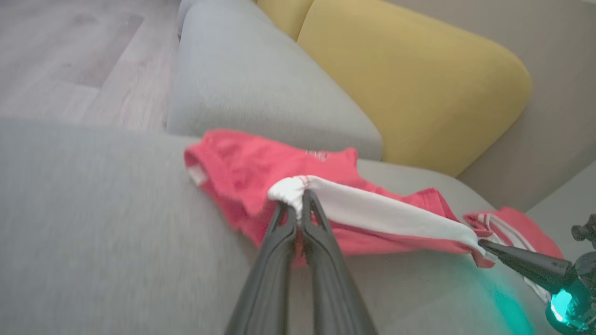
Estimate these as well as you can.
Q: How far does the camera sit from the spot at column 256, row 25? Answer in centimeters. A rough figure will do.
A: 101
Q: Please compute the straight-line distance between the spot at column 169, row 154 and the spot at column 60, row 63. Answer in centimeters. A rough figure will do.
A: 113
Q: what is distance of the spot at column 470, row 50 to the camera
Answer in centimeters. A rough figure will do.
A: 57
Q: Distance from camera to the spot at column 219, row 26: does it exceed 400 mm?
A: Yep
